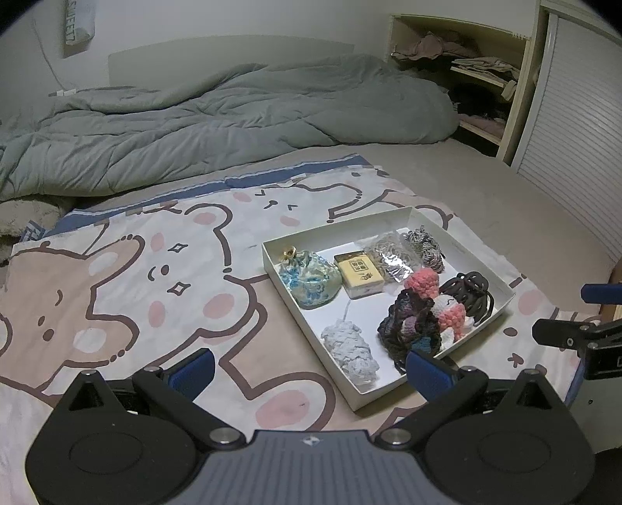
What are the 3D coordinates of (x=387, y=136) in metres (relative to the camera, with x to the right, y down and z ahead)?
(0.287, -0.548, 0.951)

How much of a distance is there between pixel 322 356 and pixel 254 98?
3.052 ft

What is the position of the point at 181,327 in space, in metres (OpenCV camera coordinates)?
(-0.176, 0.060, 0.367)

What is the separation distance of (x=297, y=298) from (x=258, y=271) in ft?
0.306

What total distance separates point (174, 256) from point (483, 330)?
52.0 centimetres

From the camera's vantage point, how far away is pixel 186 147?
0.682 meters

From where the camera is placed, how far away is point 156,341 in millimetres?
347

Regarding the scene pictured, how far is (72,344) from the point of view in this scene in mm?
317

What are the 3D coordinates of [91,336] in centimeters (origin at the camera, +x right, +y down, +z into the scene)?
(-32.5, 7.9, 33.6)

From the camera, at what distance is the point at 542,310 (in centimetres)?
38.9

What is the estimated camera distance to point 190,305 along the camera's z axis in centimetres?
39.4

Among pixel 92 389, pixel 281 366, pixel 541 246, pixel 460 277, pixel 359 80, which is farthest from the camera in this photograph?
pixel 359 80

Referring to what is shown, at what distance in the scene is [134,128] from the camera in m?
0.664

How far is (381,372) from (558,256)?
2.229ft

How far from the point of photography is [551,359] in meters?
0.329

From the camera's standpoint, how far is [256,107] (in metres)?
0.805

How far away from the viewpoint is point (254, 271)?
45.6cm

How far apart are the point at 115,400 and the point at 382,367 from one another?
322 millimetres

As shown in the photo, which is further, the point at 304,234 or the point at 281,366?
the point at 304,234

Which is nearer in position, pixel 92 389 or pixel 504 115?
pixel 92 389

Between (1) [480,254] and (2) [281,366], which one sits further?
(1) [480,254]

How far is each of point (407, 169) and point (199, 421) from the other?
36.04 inches

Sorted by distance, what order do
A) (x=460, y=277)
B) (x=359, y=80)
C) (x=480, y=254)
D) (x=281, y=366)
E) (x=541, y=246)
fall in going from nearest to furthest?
(x=281, y=366), (x=460, y=277), (x=480, y=254), (x=541, y=246), (x=359, y=80)
